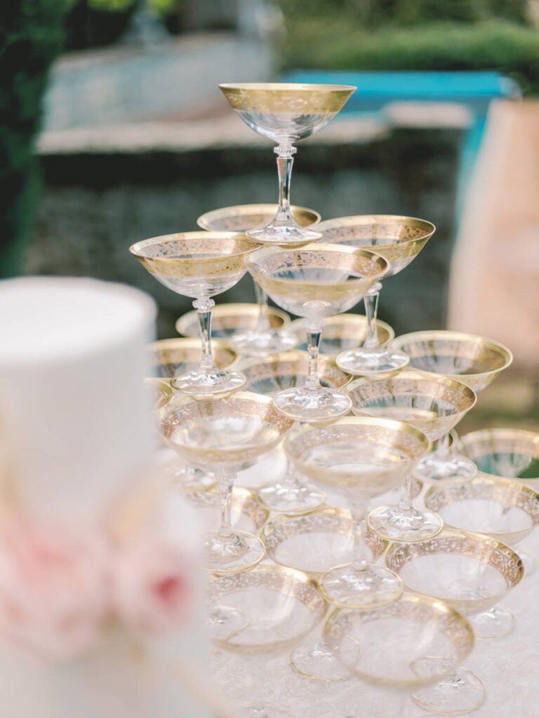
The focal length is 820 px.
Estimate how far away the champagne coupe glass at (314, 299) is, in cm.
93.7
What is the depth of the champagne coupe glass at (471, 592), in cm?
88.1
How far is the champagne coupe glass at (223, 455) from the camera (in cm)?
90.4
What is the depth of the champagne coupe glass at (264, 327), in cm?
117.9
